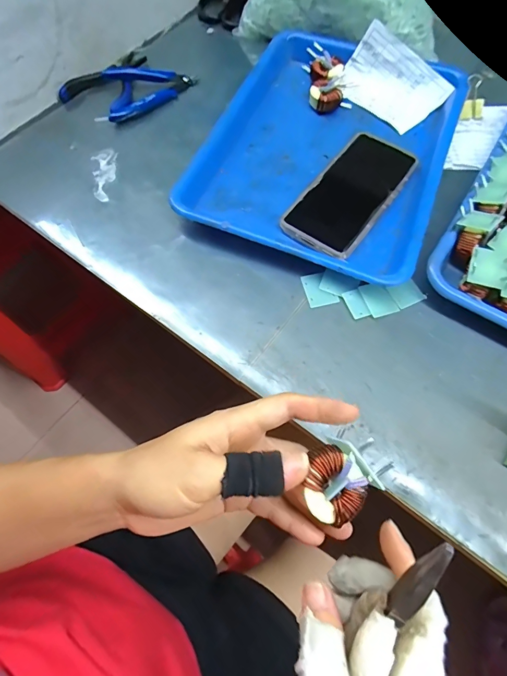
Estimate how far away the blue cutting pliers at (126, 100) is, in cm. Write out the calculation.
Edge pixels: (58, 98), (196, 81)
Real size parallel to the image plane ≈ 17.5 cm
Size in pixels = √((196 − 58)² + (98 − 81)²) = 139 px
Focal length ≈ 360 px
Distance = focal length × real size / size in pixels = 360 × 17.5 / 139 = 45.3 cm
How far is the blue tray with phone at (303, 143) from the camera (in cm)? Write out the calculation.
Edge pixels: (171, 191), (416, 264)
Real size parallel to the image plane ≈ 28.9 cm
Size in pixels = √((416 − 171)² + (264 − 191)²) = 256 px
Distance = focal length × real size / size in pixels = 360 × 28.9 / 256 = 40.6 cm
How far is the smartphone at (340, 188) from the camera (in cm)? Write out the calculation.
Edge pixels: (389, 144), (308, 246)
Real size parallel to the image plane ≈ 13.9 cm
Size in pixels = √((389 − 308)² + (246 − 144)²) = 130 px
Distance = focal length × real size / size in pixels = 360 × 13.9 / 130 = 38.5 cm
